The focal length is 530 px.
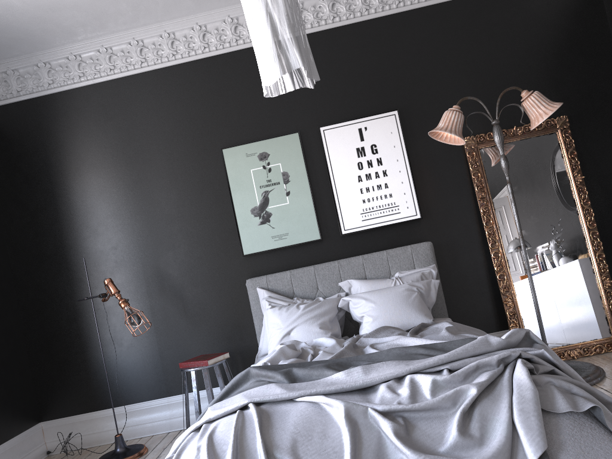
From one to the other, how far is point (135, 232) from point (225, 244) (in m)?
0.91

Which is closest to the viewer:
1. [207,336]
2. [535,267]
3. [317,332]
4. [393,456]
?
[393,456]

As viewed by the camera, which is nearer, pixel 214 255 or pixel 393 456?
pixel 393 456

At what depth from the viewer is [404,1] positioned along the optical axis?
5.10 m

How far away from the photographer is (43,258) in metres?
5.29

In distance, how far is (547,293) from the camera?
483 centimetres

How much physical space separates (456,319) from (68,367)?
3.82 metres

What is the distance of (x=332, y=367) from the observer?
2.97 meters

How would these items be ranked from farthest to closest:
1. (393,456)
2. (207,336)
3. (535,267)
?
1. (207,336)
2. (535,267)
3. (393,456)

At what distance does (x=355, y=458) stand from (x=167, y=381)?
10.8 feet

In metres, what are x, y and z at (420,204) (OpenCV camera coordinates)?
(1.10, -0.34, 5.08)

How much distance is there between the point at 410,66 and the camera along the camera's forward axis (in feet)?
16.8

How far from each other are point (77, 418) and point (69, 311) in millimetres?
1054

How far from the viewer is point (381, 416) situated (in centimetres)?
238

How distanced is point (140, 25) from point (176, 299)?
2.67 m

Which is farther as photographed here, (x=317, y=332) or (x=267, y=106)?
(x=267, y=106)

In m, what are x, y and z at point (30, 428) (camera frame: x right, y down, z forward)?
(-2.65, 1.80, 5.08)

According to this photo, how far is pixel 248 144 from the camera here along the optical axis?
5145 millimetres

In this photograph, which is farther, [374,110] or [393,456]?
[374,110]

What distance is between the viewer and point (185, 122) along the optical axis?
5238mm

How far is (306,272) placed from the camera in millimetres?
4971

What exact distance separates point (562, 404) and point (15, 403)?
4.72m

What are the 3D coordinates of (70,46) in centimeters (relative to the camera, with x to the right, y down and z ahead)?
(-232, -190, 522)
